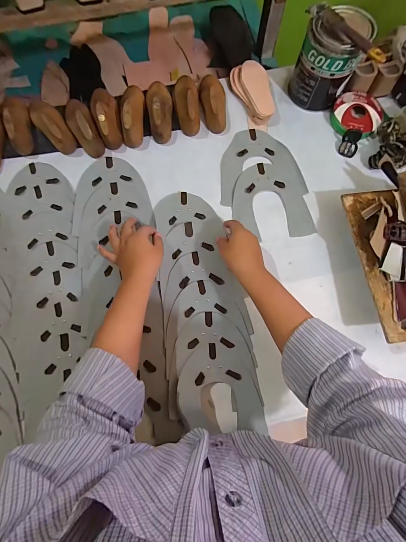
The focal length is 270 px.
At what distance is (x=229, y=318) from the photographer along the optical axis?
0.469 m

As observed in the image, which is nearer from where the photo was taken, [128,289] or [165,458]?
[165,458]

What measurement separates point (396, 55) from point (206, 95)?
394 mm

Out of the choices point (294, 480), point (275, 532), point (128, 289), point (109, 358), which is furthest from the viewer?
point (128, 289)

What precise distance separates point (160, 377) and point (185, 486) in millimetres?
259

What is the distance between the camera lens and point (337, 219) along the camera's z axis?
505 millimetres

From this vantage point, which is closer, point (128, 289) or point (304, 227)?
point (128, 289)

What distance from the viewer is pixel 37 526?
0.172 metres

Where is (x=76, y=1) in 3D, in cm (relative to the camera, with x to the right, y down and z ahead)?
(-23.5, -50.2, 49.5)

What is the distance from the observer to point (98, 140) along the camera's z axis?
520 mm

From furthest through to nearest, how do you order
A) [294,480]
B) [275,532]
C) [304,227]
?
[304,227] > [294,480] > [275,532]

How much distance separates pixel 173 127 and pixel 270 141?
20.1 centimetres

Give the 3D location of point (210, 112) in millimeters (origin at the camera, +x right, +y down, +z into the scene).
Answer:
(15, -313, 525)

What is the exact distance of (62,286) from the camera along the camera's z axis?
1.578 ft

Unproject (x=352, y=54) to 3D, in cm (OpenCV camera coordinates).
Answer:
(25.2, -36.5, 44.9)

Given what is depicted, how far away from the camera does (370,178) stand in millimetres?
534

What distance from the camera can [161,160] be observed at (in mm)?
542

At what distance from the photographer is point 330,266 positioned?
19.44 inches

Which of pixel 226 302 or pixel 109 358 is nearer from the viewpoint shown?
pixel 109 358

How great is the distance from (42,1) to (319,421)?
80.5 centimetres

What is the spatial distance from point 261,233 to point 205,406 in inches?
12.57

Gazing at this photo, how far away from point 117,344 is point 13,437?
267mm

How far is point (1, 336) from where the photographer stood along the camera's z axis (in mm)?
461
